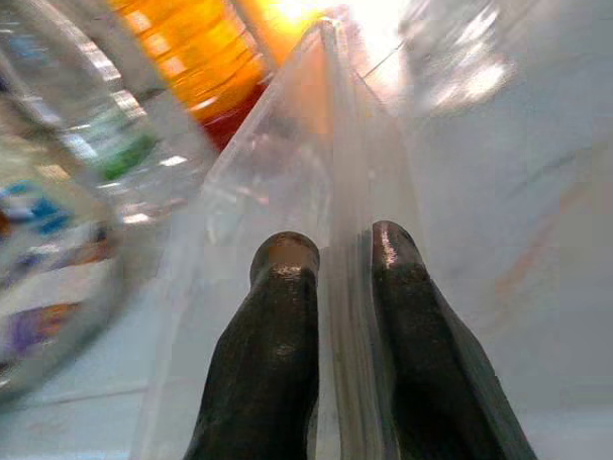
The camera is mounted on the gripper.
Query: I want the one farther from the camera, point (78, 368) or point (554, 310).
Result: point (78, 368)
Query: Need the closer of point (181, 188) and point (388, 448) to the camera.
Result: point (388, 448)
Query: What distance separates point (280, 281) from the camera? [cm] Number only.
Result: 7.1
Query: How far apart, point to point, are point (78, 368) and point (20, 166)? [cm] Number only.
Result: 20.1
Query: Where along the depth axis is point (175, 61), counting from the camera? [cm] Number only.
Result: 25.1
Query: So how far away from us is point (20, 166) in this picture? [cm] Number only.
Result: 33.1
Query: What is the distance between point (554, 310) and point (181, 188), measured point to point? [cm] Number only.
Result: 27.2
